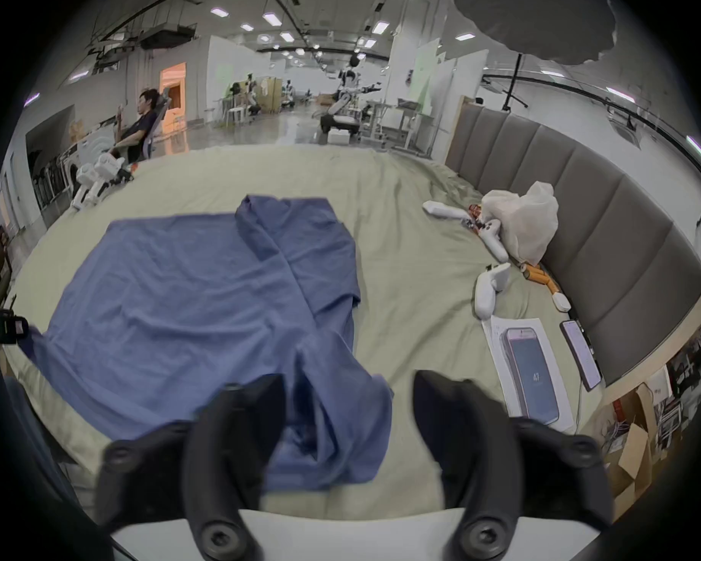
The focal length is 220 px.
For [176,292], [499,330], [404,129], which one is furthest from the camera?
[404,129]

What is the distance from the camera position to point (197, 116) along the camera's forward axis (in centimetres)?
384.9

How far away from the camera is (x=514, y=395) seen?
8.22 inches

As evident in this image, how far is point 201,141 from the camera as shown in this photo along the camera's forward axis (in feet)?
9.79

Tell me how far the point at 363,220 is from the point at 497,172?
1.878ft

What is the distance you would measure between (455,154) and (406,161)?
0.27 m

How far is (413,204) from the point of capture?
0.52 m

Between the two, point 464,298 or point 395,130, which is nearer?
point 464,298

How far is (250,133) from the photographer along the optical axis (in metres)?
3.22

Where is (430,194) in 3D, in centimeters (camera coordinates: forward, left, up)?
(57.5, -23.3, 25.1)

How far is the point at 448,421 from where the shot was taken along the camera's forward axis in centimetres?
6.8

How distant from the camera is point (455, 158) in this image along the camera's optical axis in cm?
82.3

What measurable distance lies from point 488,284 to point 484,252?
0.15m

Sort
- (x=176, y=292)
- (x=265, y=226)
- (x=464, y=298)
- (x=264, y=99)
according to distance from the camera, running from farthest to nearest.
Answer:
1. (x=264, y=99)
2. (x=265, y=226)
3. (x=464, y=298)
4. (x=176, y=292)

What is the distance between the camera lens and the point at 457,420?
6.4cm

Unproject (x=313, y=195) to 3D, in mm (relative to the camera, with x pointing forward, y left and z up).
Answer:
(480, 88, 199)

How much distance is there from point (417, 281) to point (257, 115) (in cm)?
701.9

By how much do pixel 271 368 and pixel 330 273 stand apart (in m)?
0.16

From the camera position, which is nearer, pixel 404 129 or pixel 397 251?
pixel 397 251

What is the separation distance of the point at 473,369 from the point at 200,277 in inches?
15.85

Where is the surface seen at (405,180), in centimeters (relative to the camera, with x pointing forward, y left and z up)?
(62.9, -17.4, 32.0)

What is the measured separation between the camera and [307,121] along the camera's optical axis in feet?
13.71

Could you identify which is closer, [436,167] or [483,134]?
[483,134]
